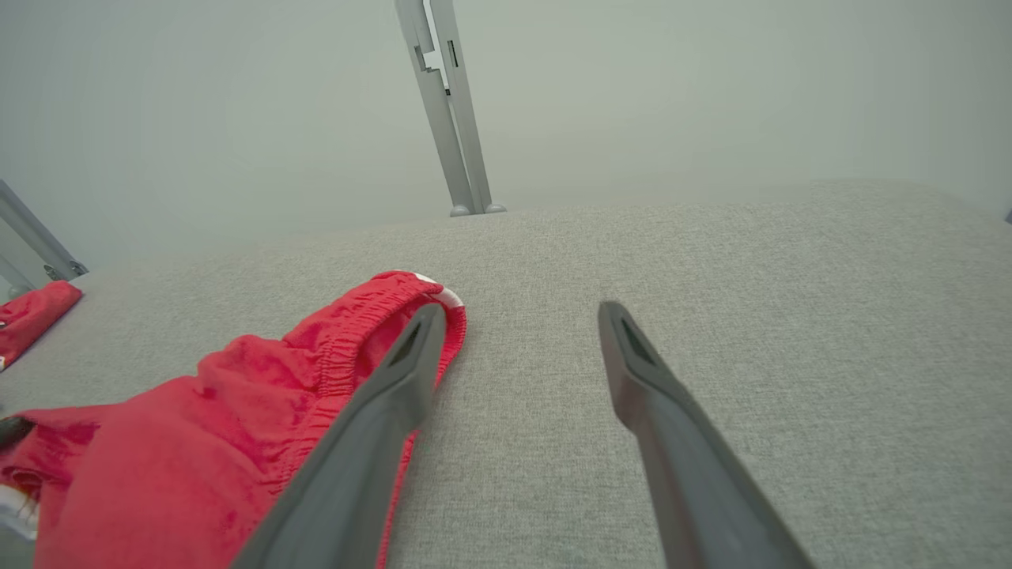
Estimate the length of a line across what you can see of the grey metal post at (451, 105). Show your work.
Actual size ~ 7.8 cm
Edge pixels: (425, 112), (471, 100)
Apparent size = sqrt((471 - 425)**2 + (112 - 100)**2) = 48 px
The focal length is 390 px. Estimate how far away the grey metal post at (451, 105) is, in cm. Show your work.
Depth = focal length * actual size / apparent size = 390 * 7.8 / 48 = 63.4 cm
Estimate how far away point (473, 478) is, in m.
0.184
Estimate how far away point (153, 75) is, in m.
0.628
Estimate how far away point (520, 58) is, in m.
0.561
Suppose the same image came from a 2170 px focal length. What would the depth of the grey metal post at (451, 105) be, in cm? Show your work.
Depth = focal length * actual size / apparent size = 2170 * 7.8 / 48 = 352.6 cm
